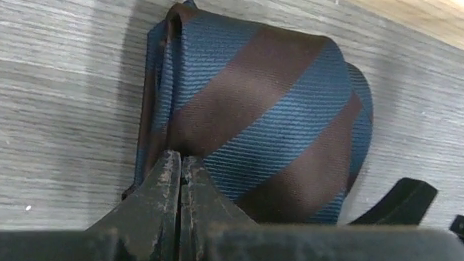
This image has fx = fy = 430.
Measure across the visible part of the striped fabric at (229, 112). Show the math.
Actual size ≈ 8.9 cm
Edge pixels: (144, 89), (367, 149)
Size in pixels = √((367 − 144)² + (149 − 89)²) = 231 px
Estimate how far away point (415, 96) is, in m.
0.250
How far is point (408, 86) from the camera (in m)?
0.246
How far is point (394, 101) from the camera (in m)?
0.242
